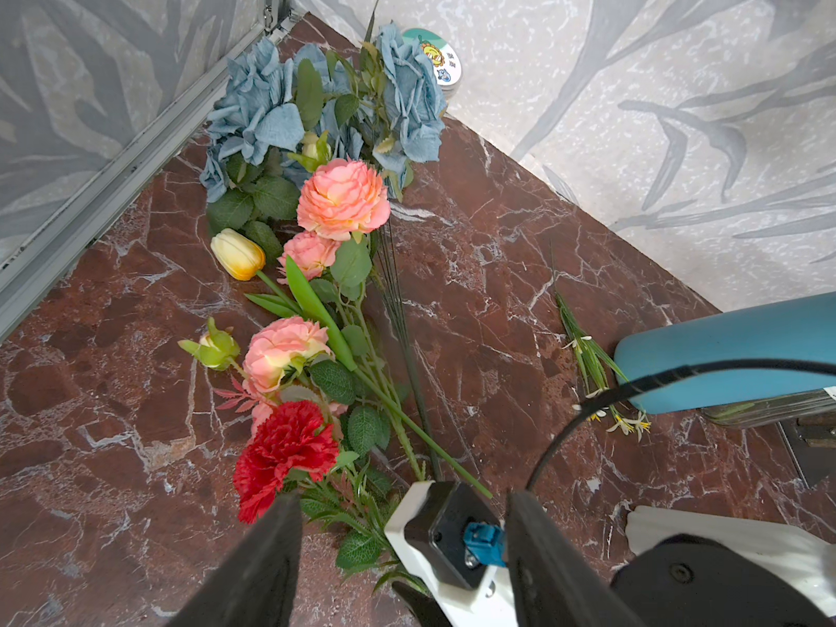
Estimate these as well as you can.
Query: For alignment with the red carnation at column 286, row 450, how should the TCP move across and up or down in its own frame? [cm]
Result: The gripper should go 7.5 cm to the left and 8.6 cm down.
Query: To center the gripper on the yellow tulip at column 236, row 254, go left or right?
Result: Hmm, left.
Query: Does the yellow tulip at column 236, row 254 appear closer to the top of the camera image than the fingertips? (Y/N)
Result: Y.
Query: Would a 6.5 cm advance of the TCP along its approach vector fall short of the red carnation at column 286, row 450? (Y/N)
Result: Y.
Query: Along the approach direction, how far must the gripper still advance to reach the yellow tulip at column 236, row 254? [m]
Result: Something like 0.224 m.
